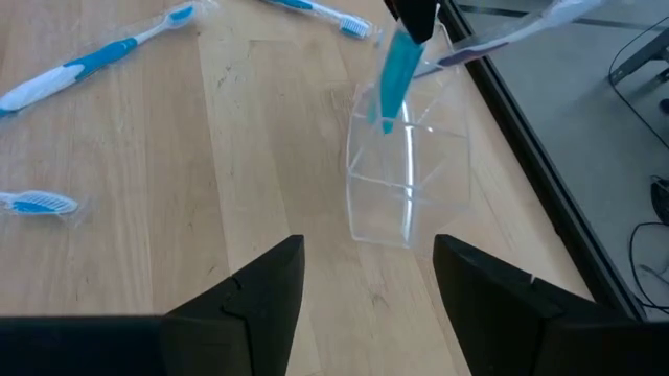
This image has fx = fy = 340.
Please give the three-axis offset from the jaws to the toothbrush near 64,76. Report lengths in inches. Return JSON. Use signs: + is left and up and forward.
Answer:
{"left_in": 9, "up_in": 2, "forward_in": 7}
